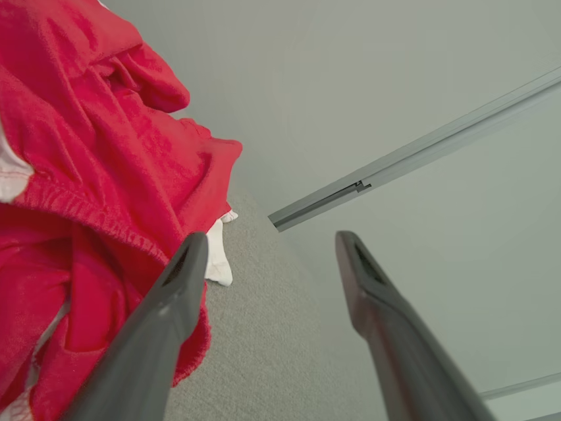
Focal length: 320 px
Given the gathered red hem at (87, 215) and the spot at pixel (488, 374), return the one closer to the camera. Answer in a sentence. The closer one is the gathered red hem at (87, 215).
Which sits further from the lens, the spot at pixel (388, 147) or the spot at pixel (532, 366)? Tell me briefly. Probably the spot at pixel (532, 366).
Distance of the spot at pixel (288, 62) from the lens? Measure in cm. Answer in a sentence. The spot at pixel (288, 62) sits about 60.0 cm away.
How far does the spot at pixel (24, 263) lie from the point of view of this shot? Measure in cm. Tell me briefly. Estimated at 14.0 cm.
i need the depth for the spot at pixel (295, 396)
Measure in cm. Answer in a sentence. It's about 29.6 cm away.
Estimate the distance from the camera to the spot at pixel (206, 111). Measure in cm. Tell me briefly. Estimated at 65.8 cm.
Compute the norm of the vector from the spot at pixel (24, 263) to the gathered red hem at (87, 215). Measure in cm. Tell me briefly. roughly 3.7 cm
